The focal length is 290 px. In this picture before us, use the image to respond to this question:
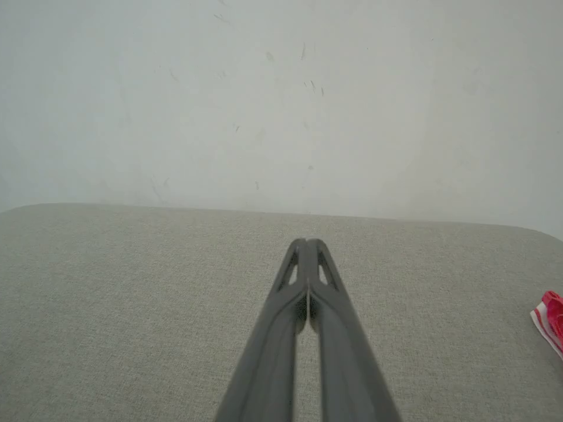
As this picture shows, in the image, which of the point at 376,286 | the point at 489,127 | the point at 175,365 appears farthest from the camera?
the point at 489,127

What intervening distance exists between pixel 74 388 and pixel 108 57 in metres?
0.63

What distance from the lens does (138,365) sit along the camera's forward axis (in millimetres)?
243

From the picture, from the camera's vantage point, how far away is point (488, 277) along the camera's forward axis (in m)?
0.31

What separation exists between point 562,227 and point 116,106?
97.2cm

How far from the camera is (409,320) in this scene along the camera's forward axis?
25.7 centimetres

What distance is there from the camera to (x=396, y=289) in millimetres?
297

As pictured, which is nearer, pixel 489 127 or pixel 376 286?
pixel 376 286

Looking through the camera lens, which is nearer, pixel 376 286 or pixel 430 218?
pixel 376 286

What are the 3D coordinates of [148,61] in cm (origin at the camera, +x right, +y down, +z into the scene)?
(-25.6, -29.1, 61.2)

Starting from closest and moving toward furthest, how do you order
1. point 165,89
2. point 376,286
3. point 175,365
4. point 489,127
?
point 175,365
point 376,286
point 489,127
point 165,89

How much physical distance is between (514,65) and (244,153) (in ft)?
1.69

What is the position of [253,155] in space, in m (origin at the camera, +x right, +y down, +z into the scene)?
(-0.058, -0.117, 0.637)

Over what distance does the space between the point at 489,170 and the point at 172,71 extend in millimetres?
648

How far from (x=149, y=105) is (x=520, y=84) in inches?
27.80

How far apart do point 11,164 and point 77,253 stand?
601mm

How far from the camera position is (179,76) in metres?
0.61

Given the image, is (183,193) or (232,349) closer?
(232,349)

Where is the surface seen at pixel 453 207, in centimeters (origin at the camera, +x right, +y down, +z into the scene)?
(35.8, -0.9, 56.9)

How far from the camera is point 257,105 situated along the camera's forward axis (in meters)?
0.59

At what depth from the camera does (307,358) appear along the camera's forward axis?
22.8 centimetres

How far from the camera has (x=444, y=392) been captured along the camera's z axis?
19.8 cm

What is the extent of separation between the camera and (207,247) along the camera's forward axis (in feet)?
1.36
